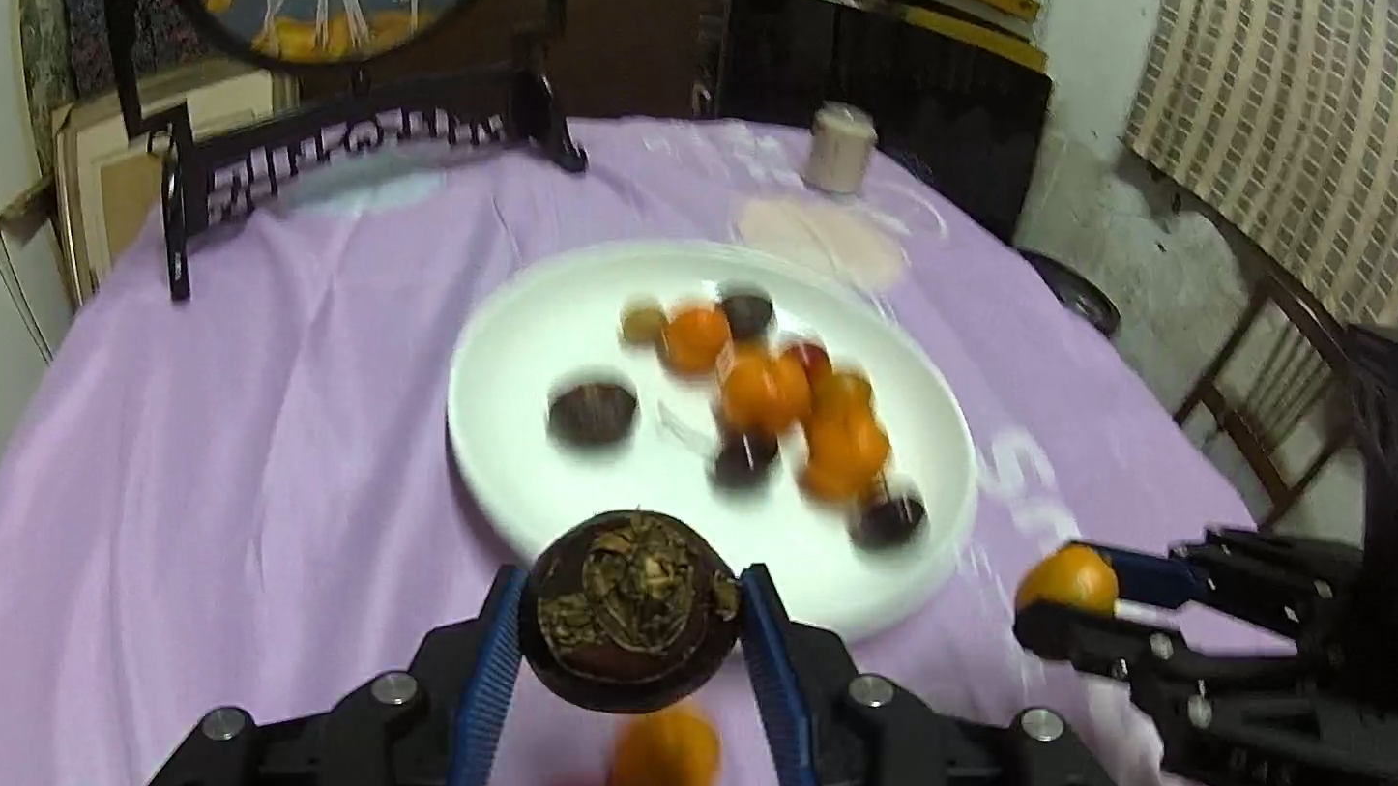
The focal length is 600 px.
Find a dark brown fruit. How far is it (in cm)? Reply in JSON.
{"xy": [590, 416], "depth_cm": 26.1}
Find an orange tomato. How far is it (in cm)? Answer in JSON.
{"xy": [697, 333], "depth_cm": 29.7}
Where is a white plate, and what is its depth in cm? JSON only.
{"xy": [546, 333], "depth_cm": 31.4}
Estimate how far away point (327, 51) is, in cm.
36.3
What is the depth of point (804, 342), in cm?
30.4
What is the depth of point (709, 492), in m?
0.264
